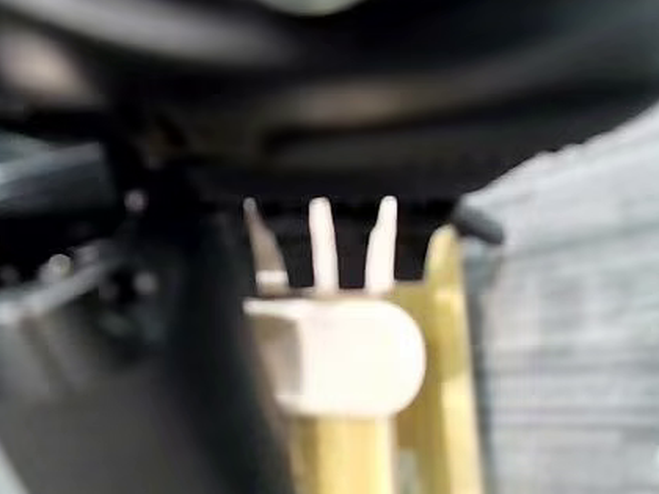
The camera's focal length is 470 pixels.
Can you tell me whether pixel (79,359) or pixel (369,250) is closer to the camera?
Pixel (79,359), by the look of it.
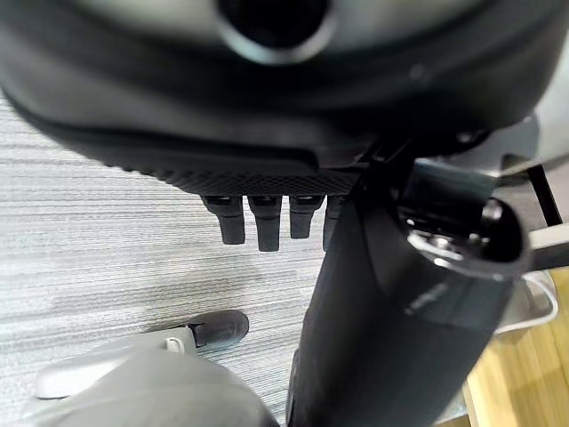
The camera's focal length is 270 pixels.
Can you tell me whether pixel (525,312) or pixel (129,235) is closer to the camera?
Pixel (525,312), by the look of it.
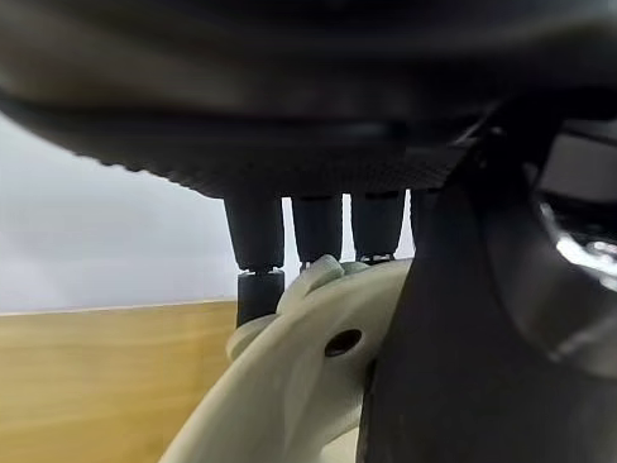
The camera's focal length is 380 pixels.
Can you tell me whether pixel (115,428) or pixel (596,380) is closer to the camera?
Pixel (596,380), by the look of it.
